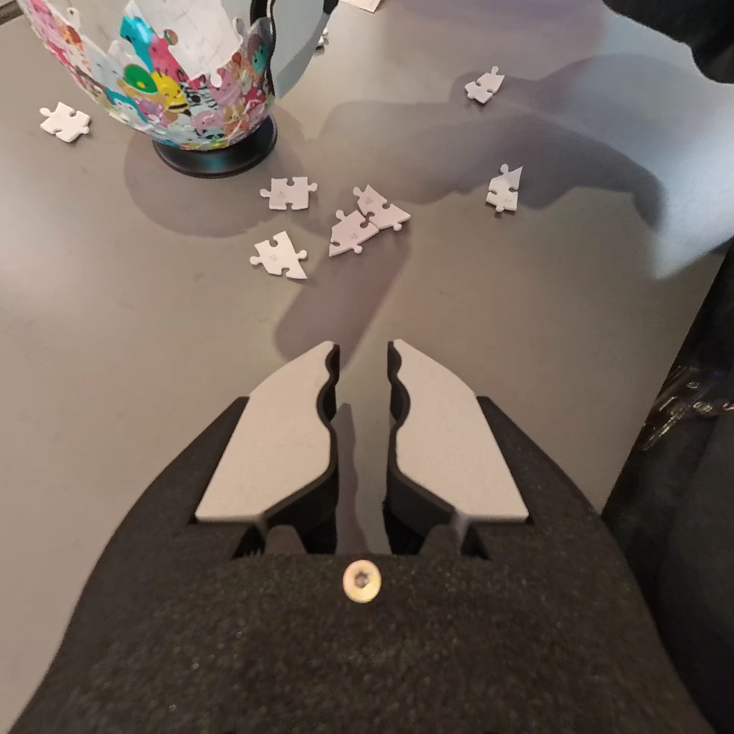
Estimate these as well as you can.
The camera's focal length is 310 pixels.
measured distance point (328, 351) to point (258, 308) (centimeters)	10
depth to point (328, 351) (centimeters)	12
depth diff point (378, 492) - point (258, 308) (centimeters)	-3
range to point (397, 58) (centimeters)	27
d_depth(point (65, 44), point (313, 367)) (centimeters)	4
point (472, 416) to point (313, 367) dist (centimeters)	5
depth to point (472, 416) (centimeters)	9
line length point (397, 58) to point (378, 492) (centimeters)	36
